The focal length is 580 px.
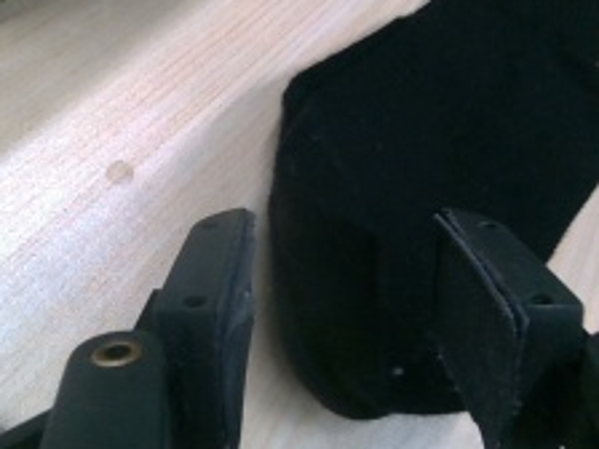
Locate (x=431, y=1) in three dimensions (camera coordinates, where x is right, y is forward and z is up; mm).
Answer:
(48, 212, 82)

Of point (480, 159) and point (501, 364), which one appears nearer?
point (501, 364)

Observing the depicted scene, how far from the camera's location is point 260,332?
133 mm

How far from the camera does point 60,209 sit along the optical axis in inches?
4.84

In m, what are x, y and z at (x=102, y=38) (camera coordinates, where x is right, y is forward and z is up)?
(-0.049, 0.144, 0.047)

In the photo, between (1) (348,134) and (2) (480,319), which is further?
(1) (348,134)

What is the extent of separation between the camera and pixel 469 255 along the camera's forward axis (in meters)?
0.087

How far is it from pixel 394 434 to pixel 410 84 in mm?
107

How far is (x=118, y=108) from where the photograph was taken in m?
0.139

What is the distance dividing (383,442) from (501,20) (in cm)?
16.6

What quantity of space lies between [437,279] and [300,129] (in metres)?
0.069

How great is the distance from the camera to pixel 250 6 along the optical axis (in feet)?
0.562

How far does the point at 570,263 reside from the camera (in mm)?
191

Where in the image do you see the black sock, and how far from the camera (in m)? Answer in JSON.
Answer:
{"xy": [469, 126], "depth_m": 0.189}

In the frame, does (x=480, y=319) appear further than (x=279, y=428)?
No

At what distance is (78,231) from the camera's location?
12.3 cm

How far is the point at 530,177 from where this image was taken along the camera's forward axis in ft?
0.628

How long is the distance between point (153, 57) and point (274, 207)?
0.168 ft
